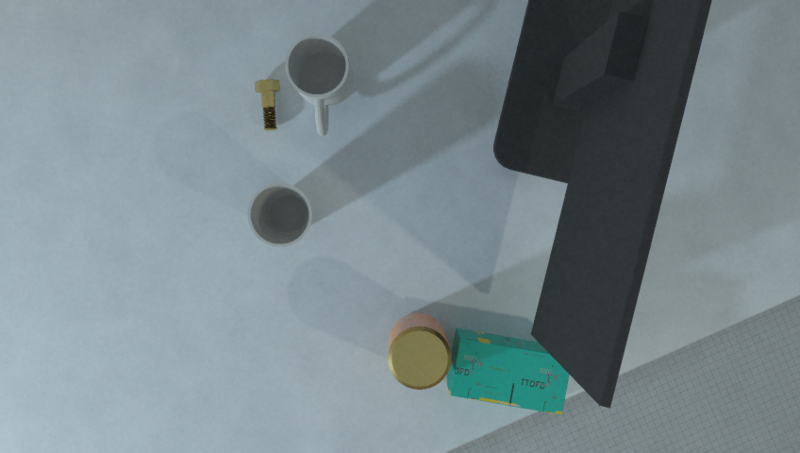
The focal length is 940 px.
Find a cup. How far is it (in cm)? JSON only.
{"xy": [279, 214], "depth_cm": 108.2}
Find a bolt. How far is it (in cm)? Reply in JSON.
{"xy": [268, 101], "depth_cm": 106.2}
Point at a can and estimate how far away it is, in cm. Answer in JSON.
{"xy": [419, 351], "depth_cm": 96.9}
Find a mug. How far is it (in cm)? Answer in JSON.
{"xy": [320, 74], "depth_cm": 107.7}
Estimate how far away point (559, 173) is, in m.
1.075
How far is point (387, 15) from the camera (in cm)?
107.9
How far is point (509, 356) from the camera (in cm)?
101.2
